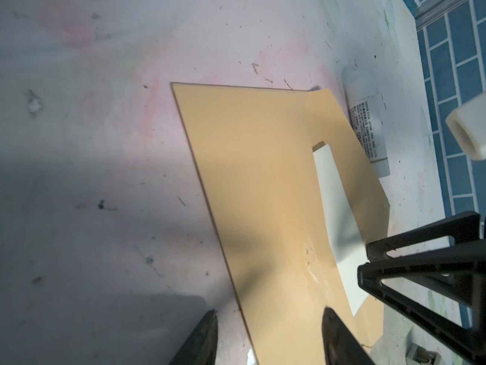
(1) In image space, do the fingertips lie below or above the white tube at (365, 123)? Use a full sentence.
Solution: The fingertips appear below the white tube at (365, 123) in the 2D image.
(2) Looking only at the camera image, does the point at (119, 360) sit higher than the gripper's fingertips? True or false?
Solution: False.
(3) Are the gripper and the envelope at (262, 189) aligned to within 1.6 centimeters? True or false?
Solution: false
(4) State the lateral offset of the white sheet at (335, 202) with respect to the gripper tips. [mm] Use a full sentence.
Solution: The TCP must translate sideways to align with the white sheet at (335, 202), by 60 millimeters to the right.
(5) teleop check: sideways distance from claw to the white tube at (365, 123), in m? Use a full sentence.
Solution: The sideways correction needed to align the end effector with the white tube at (365, 123) is 0.095 meters to the right.
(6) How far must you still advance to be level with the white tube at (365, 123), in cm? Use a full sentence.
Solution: For the fingertips to be even with the white tube at (365, 123), the arm must advance 14.2 centimeters.
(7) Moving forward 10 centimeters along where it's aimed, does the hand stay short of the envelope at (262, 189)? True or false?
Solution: false
